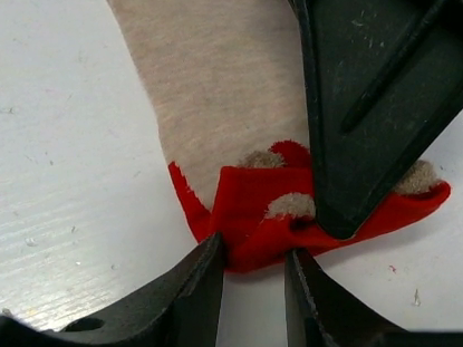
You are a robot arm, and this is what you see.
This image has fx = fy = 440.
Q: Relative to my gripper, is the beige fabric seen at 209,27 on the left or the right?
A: Left.
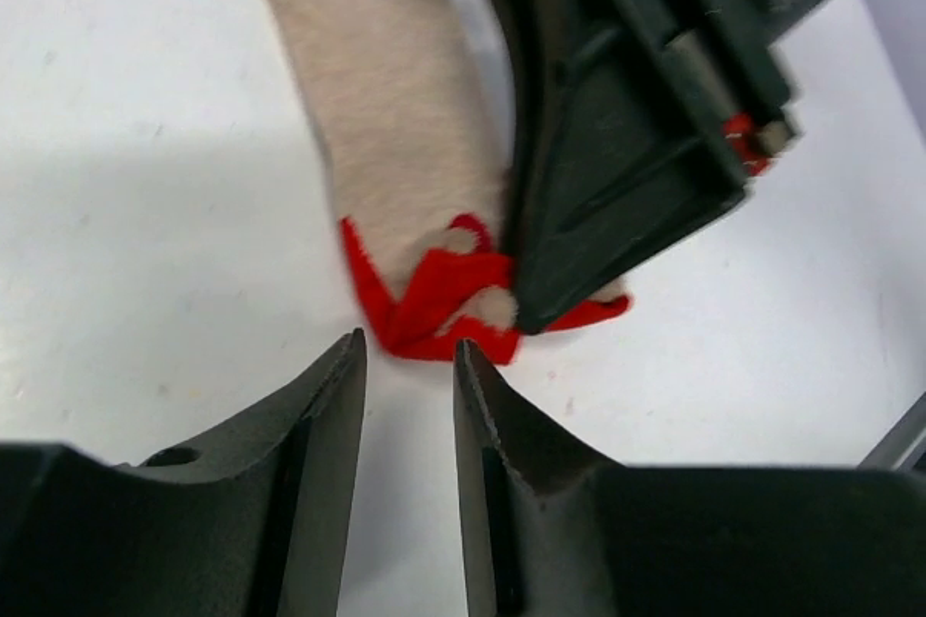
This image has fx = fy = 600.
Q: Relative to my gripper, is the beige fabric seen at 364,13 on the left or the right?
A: Left.
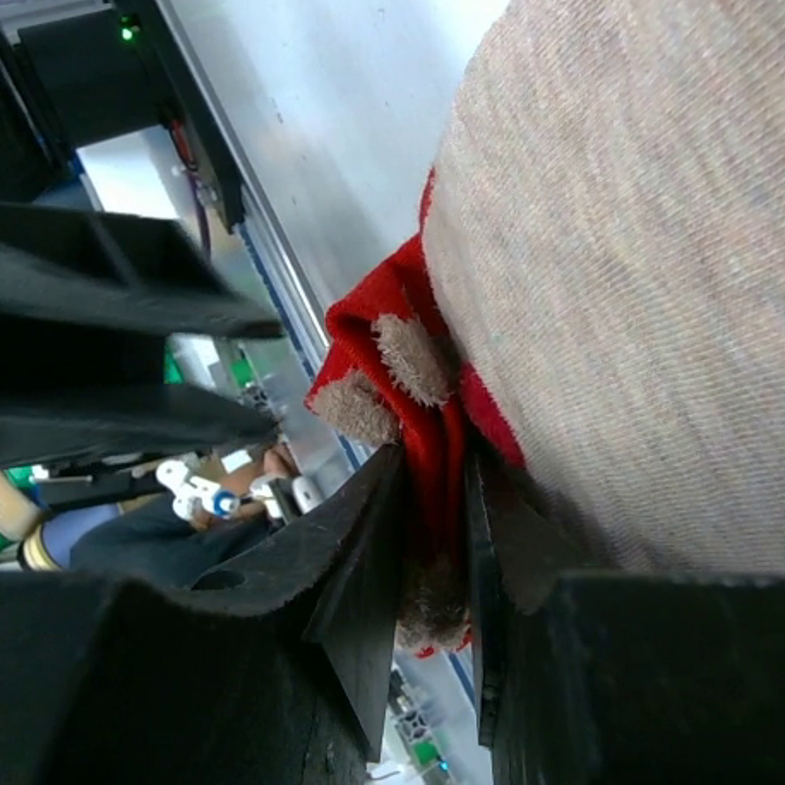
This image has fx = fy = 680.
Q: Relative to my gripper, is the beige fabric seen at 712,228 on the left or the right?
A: Right.
